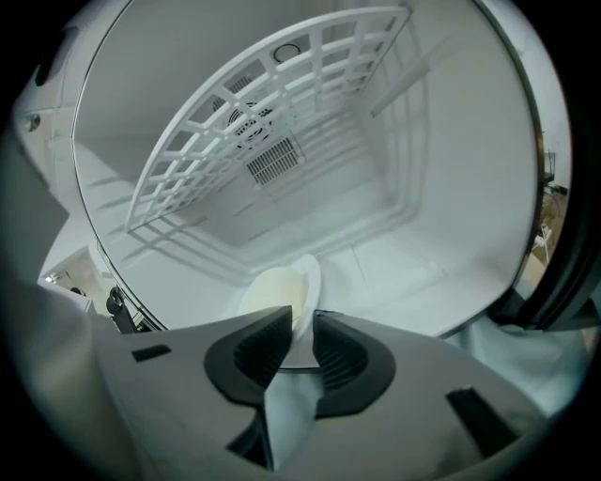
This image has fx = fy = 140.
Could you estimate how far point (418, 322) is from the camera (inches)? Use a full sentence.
The estimated depth of point (418, 322) from the camera is 3.4 in.
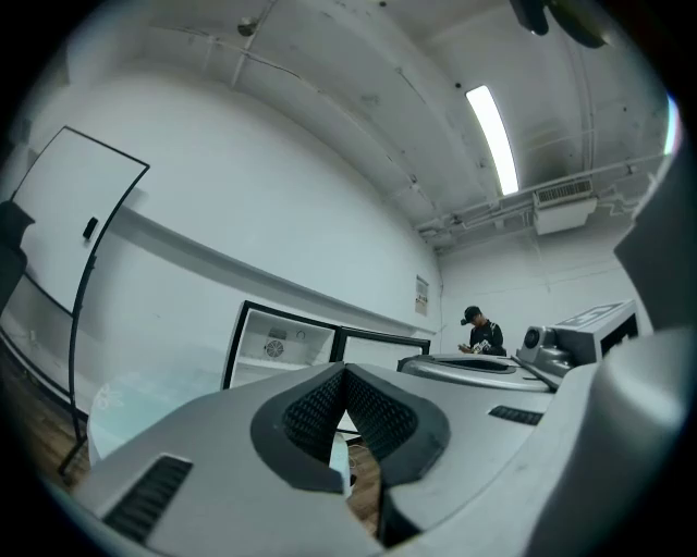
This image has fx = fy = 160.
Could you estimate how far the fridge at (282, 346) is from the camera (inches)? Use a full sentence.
The estimated depth of the fridge at (282, 346) from the camera is 29.2 in.
